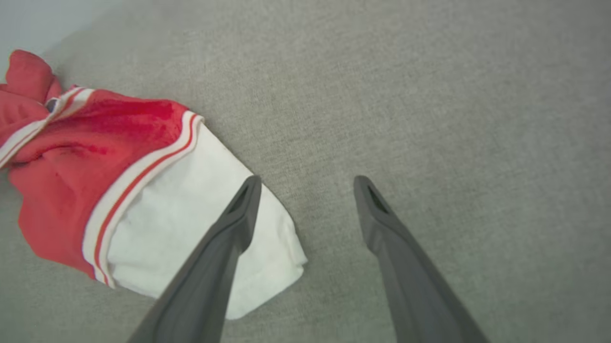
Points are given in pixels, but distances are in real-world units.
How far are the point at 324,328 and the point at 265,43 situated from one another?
20.3 centimetres

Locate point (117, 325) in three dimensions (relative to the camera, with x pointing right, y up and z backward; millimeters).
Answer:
(-133, -113, -158)

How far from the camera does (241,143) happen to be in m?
0.167

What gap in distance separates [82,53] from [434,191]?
38.6 centimetres

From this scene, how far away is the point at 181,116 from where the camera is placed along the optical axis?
0.169m

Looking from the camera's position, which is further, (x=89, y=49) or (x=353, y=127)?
(x=89, y=49)

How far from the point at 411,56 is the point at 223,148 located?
0.142 meters

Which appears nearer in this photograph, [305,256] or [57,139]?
[305,256]

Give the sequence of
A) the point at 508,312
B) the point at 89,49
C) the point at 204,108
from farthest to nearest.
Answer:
the point at 89,49
the point at 204,108
the point at 508,312

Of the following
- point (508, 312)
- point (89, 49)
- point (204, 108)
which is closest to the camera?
point (508, 312)

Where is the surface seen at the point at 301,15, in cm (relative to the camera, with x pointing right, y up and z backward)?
(-0.2, 12.4, -18.6)

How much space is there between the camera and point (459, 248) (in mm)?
118

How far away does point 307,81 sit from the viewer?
0.542 feet

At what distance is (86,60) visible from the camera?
0.821ft

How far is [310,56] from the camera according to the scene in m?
0.171

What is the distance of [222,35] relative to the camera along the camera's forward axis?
0.199 m

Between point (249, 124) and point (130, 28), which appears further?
point (130, 28)

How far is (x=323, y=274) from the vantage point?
0.435ft

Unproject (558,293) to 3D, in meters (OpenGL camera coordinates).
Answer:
(0.128, -0.063, -0.108)

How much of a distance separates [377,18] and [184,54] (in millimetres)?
163

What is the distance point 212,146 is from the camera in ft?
0.546

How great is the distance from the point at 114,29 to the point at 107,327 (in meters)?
0.300

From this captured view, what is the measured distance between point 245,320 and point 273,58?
0.186 m
